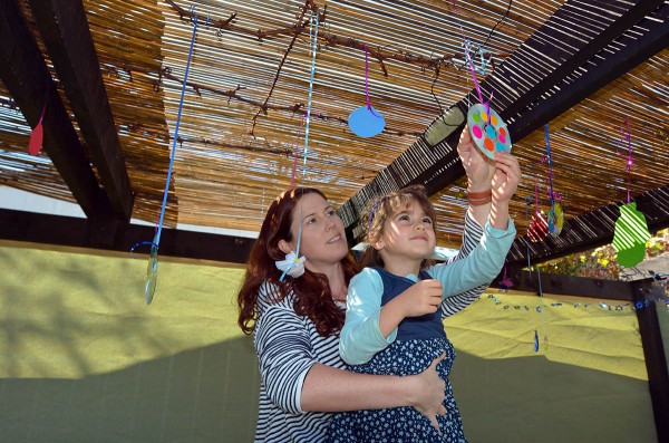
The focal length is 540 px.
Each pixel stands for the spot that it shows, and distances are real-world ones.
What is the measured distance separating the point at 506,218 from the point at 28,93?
153 centimetres

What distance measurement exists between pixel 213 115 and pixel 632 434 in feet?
12.2

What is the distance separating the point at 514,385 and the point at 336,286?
2788mm

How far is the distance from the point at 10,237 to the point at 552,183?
3.04 metres

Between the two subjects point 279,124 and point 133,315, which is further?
point 133,315

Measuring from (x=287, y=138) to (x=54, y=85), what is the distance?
0.98m

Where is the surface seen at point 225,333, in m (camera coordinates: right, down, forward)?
(-0.64, 0.66, 3.22)

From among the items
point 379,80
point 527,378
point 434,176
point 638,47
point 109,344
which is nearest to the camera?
point 638,47

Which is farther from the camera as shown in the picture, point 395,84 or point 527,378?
point 527,378

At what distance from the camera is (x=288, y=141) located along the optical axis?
8.39 ft

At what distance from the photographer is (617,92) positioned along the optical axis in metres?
2.19

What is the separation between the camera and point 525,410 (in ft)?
12.2

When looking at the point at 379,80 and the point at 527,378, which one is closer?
the point at 379,80

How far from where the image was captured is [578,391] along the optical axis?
3.90 m

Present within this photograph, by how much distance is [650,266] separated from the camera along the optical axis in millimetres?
6504

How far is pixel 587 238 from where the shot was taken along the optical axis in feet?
11.2

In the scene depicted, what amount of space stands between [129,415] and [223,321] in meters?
0.70

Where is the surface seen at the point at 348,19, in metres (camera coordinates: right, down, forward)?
(0.05, -0.66, 1.77)

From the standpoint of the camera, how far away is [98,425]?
282cm

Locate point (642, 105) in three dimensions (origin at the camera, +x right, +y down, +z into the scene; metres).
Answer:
(1.28, -0.48, 2.25)

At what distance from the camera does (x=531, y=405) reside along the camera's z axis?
12.3 ft

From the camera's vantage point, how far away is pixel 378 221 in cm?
139

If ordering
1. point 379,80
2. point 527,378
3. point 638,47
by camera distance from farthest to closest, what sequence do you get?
point 527,378 → point 379,80 → point 638,47
